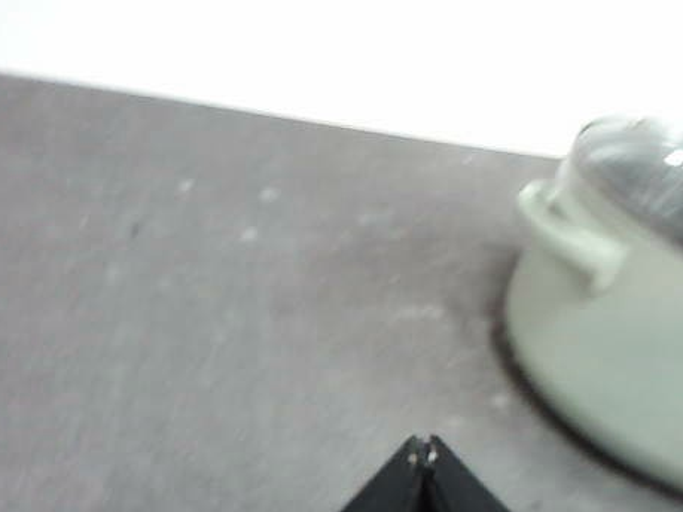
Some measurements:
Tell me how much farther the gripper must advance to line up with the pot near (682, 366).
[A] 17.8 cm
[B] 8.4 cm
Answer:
[A] 17.8 cm
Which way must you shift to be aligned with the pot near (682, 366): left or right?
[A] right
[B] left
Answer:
[A] right
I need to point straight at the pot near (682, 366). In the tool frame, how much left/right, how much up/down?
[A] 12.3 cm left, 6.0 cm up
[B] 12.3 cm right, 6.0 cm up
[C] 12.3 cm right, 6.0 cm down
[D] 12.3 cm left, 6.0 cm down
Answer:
[C] 12.3 cm right, 6.0 cm down
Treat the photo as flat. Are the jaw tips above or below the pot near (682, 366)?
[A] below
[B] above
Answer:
[A] below
